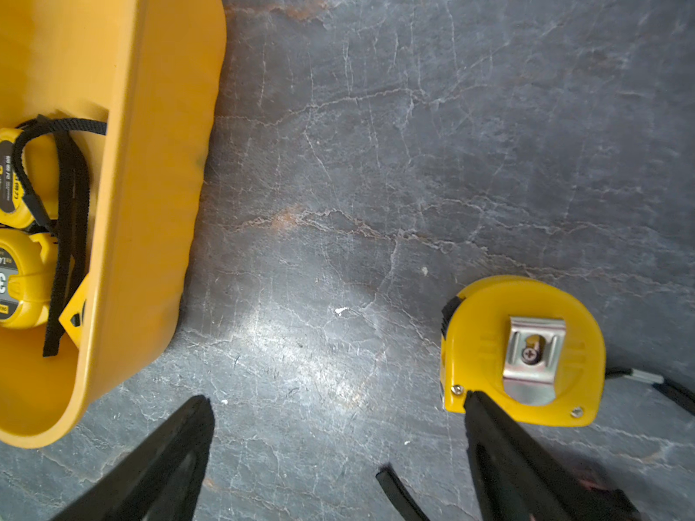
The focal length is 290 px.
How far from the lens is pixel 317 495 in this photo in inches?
6.81

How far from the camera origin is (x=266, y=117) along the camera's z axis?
0.16m

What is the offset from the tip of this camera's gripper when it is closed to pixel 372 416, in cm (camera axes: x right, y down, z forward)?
(1.6, 3.0, 6.4)

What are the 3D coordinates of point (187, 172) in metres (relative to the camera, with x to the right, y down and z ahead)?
(-0.085, -0.044, 0.151)

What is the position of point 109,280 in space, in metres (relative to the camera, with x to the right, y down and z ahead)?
(-0.100, 0.008, 0.118)

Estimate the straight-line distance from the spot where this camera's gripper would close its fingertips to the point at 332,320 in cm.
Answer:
6.6

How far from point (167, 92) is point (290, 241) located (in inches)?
3.34

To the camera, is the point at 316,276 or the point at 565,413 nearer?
the point at 565,413

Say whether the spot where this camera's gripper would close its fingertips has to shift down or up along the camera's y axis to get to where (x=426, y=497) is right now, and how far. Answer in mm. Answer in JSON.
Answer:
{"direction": "down", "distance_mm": 68}

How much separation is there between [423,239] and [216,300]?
0.410 feet

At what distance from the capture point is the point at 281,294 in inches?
6.50

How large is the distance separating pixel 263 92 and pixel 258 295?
0.345ft

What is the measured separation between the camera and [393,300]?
0.498ft

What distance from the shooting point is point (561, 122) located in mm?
129

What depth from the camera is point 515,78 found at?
0.13 metres

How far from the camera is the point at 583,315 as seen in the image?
115 millimetres

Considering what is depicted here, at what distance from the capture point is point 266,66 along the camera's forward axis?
0.15 meters

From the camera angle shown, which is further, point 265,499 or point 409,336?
point 265,499

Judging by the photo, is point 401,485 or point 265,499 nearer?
point 401,485

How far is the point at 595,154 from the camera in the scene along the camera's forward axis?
0.418 ft

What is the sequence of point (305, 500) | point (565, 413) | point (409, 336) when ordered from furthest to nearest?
point (305, 500)
point (409, 336)
point (565, 413)

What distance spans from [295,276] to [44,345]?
6.28 inches

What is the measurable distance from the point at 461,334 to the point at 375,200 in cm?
7.0

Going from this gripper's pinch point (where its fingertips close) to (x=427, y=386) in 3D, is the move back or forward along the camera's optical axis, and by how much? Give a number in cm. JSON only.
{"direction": "forward", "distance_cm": 5.6}

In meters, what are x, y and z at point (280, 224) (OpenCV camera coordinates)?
(-0.038, -0.019, 0.161)

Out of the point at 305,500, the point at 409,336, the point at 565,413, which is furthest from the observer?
the point at 305,500

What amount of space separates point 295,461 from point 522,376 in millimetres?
132
